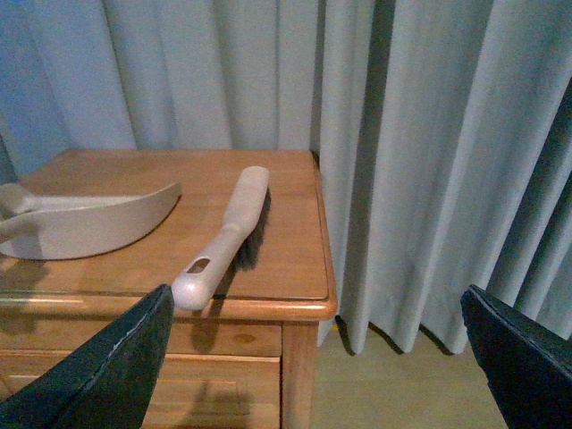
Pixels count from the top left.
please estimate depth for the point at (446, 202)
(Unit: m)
0.677 m.
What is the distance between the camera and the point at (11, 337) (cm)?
39.5 cm.
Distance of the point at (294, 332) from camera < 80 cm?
Yep.
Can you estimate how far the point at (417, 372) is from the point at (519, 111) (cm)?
62.3 cm.
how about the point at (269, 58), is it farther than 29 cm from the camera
Yep.
